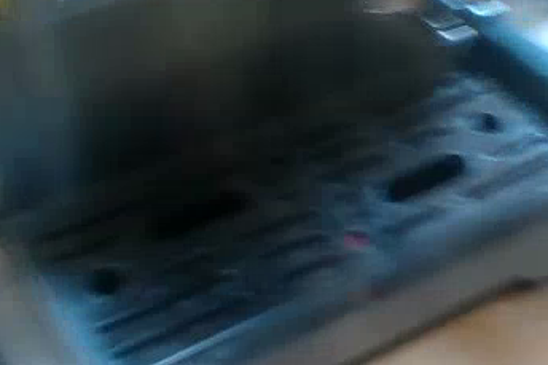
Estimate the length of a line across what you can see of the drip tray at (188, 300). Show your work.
True size ~ 12.5 cm
Edge pixels: (238, 140), (355, 359)
Apparent size = sqrt((355 - 238)**2 + (359 - 140)**2) = 248 px
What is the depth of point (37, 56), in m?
0.405
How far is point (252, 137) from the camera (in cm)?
49.7
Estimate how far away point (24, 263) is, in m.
0.431
